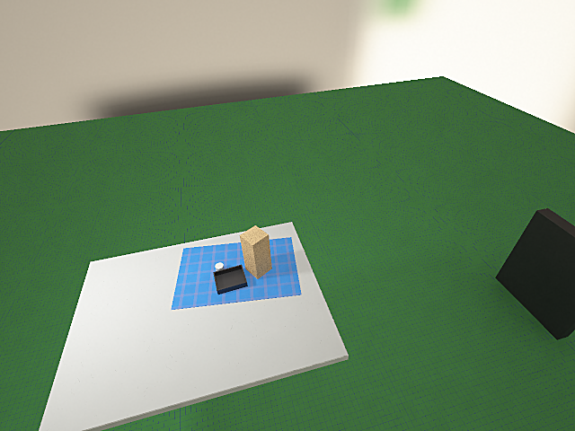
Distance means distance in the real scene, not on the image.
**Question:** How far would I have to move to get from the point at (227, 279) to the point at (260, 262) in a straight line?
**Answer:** 146 millimetres

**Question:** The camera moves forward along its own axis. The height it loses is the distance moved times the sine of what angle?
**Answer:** 40 deg

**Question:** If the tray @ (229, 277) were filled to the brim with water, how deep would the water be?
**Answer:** 20 millimetres

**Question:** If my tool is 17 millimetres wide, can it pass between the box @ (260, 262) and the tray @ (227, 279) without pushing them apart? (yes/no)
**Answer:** no

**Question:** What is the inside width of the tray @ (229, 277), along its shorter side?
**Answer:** 81 millimetres

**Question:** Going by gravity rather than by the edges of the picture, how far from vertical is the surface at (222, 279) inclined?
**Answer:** 89 deg

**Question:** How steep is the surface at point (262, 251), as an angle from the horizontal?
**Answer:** 90 deg

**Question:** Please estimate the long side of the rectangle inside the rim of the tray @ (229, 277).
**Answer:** 100 millimetres

